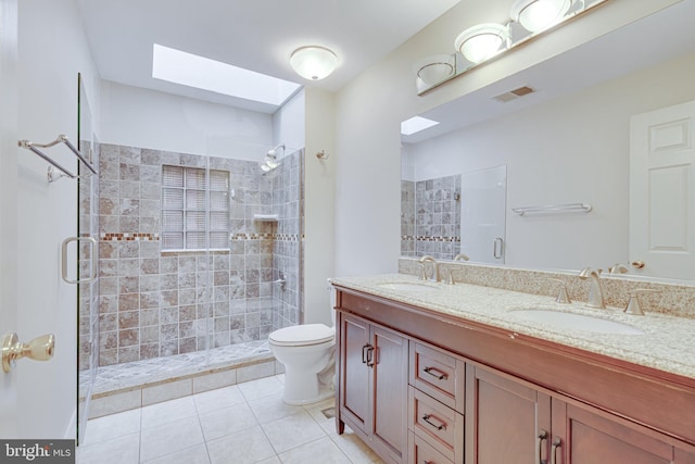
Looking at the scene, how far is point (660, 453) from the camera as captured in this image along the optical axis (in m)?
0.74

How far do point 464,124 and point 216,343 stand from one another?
9.13 feet

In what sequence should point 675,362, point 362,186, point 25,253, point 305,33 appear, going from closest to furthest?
point 675,362
point 25,253
point 305,33
point 362,186

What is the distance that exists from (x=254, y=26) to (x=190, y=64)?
123 cm

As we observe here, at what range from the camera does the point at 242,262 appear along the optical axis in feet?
10.8

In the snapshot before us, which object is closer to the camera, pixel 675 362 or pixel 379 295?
pixel 675 362

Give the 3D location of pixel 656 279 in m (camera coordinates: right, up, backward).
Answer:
(1.12, -0.17, -1.21)

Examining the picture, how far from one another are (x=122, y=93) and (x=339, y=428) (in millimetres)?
3251

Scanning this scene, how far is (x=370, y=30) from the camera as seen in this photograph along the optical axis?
7.14 ft

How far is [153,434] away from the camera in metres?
2.00

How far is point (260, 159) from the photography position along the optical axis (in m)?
3.23

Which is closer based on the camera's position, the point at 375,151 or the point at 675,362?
the point at 675,362

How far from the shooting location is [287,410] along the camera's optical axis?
2.27 metres

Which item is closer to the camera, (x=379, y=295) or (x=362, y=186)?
(x=379, y=295)

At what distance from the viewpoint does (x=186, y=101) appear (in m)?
3.25

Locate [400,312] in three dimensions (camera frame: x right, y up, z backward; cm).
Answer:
(24, -36, -150)

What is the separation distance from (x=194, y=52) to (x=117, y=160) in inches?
48.4

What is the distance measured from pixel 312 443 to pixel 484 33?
2.38m

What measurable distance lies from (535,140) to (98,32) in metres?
2.77

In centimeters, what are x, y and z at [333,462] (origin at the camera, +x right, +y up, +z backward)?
(-7, -121, -175)

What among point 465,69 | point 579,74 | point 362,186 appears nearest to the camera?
point 579,74

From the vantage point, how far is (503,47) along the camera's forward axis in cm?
167

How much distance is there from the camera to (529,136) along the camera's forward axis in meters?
1.63
